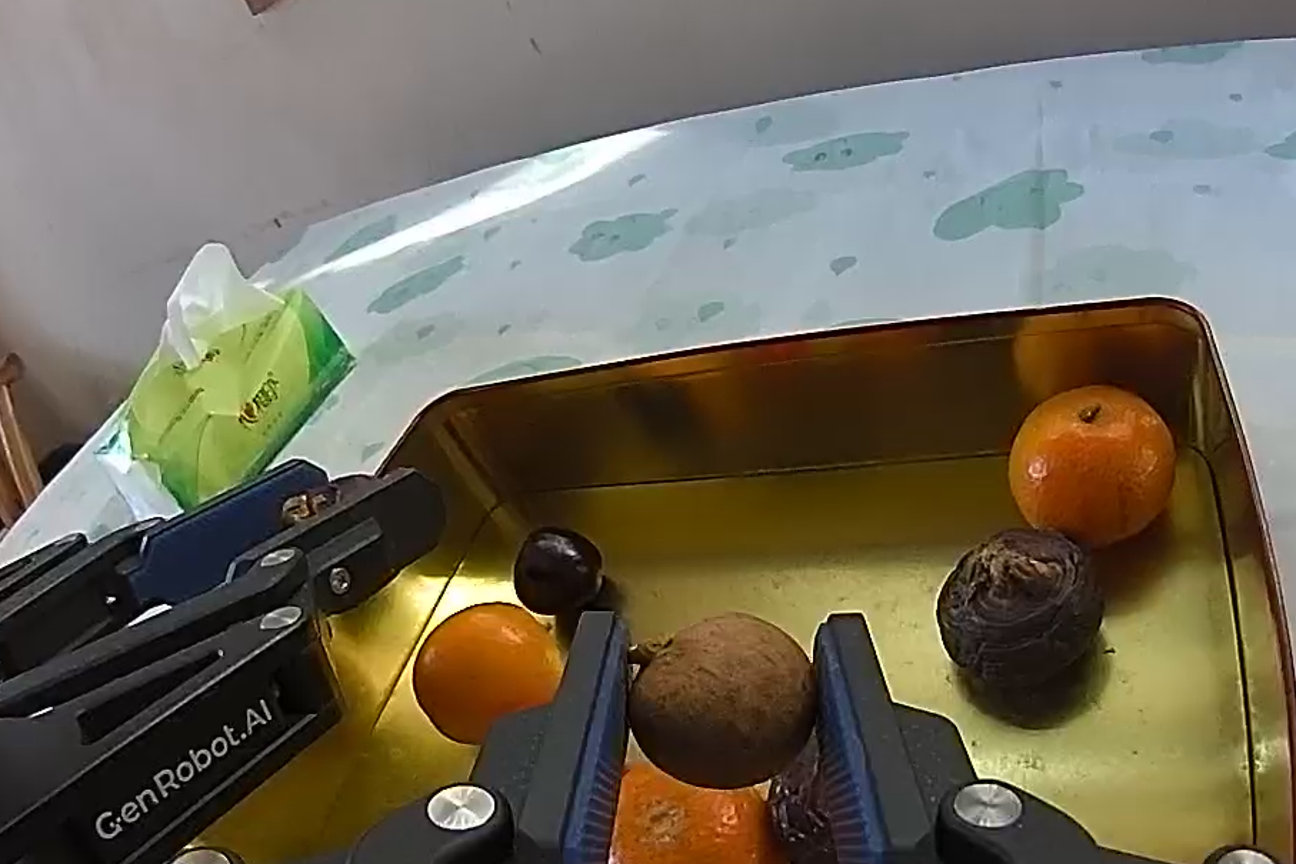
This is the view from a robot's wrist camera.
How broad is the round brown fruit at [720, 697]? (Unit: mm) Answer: 25 millimetres
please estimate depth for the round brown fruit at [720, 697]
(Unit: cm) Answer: 10.8 centimetres
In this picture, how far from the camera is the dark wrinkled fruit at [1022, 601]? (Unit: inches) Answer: 6.9 inches
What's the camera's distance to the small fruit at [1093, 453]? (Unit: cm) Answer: 19.0 centimetres
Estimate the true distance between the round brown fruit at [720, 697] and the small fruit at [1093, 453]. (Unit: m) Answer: 0.122 metres
